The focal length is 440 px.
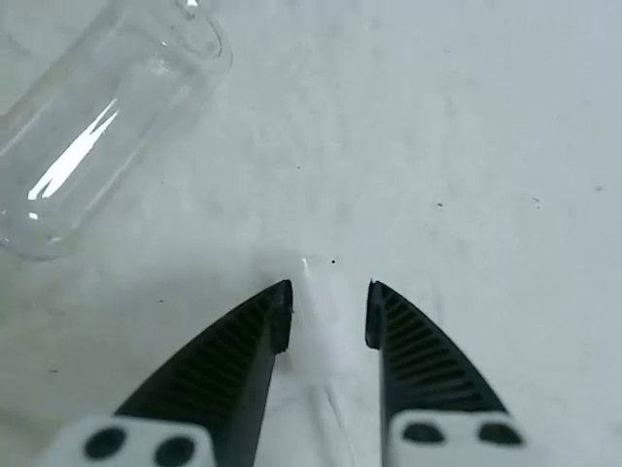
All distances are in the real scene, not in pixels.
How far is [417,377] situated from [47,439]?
133mm

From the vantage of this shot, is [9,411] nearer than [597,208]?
Yes

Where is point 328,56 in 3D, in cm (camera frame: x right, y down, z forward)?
(0.4, -8.4, 20.9)

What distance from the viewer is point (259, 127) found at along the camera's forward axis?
193 millimetres

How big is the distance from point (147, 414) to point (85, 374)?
92mm

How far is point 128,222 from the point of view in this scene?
17.3 centimetres

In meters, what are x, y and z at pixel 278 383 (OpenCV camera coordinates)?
(-0.016, 0.058, 0.169)

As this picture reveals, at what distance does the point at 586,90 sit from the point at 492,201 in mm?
92

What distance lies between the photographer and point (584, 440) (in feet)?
0.630

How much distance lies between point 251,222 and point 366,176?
0.056m

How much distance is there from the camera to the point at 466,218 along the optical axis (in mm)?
204

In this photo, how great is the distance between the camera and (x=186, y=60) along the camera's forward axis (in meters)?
0.193

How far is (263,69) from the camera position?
0.200 m

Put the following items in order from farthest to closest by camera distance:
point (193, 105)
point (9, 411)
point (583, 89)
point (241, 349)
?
point (583, 89)
point (193, 105)
point (9, 411)
point (241, 349)

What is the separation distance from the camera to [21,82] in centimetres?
17.7

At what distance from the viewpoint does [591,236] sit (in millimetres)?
215

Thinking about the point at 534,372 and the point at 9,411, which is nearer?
the point at 9,411

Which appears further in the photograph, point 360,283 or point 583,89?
point 583,89

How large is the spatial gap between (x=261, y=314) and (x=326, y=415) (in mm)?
74

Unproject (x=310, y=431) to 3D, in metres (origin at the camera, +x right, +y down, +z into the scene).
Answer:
(-0.004, 0.076, 0.170)

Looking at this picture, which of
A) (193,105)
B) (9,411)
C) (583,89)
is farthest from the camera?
(583,89)

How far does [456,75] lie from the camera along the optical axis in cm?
22.3

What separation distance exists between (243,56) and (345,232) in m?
0.092
